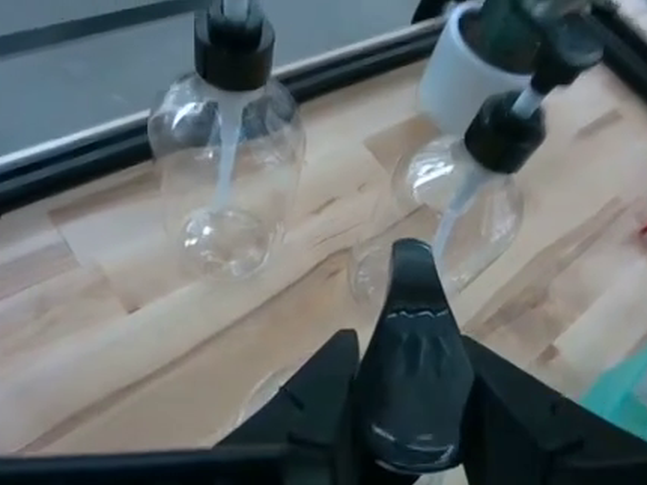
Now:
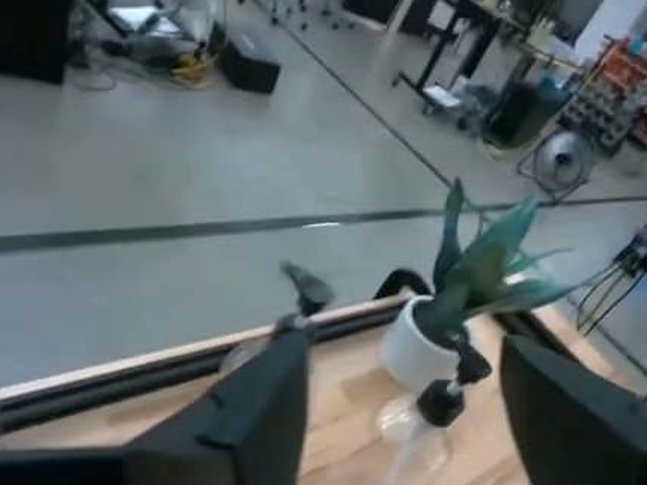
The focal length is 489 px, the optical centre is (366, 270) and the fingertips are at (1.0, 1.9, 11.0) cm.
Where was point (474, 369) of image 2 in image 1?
[565, 51]
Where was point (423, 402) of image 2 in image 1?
[475, 135]
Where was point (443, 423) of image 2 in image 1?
[507, 168]
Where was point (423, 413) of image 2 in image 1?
[475, 154]
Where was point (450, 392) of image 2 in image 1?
[519, 112]
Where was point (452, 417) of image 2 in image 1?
[522, 156]
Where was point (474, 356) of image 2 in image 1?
[564, 26]
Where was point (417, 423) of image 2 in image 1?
[467, 173]
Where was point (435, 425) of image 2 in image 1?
[495, 172]
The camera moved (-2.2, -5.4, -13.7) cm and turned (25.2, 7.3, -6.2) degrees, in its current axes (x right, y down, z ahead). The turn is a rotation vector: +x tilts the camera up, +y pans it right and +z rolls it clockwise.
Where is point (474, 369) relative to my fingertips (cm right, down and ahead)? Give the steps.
In image 1: (565, 51)
Lens distortion: small
Without the rotation = (565, 51) rotated by (-25.2, -7.3, 6.2) degrees = (491, 299)
Parallax in y = 299 - 369 = -70 px
Pixels from centre = 299 - 270 = 29 px
Depth = (focal length * move down - pixels from centre * move ahead) / parallax = (489 * (-5.4) - 29 * (-13.7)) / (-70) = (-2640.6 - (-397.3)) / (-70) = -2243.3 / (-70) = 32.0 cm
Right of the camera = (x - centre x) * depth / focal length = (474 - 366) * 32.0 / 489 = 7.1 cm
Down from the camera = (y - centre y) * depth / focal length = (369 - 270) * 32.0 / 489 = 6.5 cm
From the fingertips = (right, down, depth) - fingertips = (7.1, 6.5, 32.0) - (1.0, 1.9, 11.0) = (6.1, 4.6, 21.0) cm
Between the fingers? no
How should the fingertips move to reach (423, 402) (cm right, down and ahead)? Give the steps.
In image 1: (475, 135)
Lens distortion: small
Without the rotation = (475, 135) rotated by (-25.2, -7.3, 6.2) degrees = (411, 363)
Parallax in y = 363 - 402 = -39 px
Pixels from centre = 363 - 270 = 93 px
Depth = (focal length * move down - pixels from centre * move ahead) / parallax = (489 * (-5.4) - 93 * (-13.7)) / (-39) = (-2640.6 - (-1274.1)) / (-39) = -1366.5 / (-39) = 35.0 cm
Right of the camera = (x - centre x) * depth / focal length = (423 - 366) * 35.0 / 489 = 4.1 cm
Down from the camera = (y - centre y) * depth / focal length = (402 - 270) * 35.0 / 489 = 9.4 cm
From the fingertips = (right, down, depth) - fingertips = (4.1, 9.4, 35.0) - (1.0, 1.9, 11.0) = (3.1, 7.5, 24.0) cm
Between the fingers? no
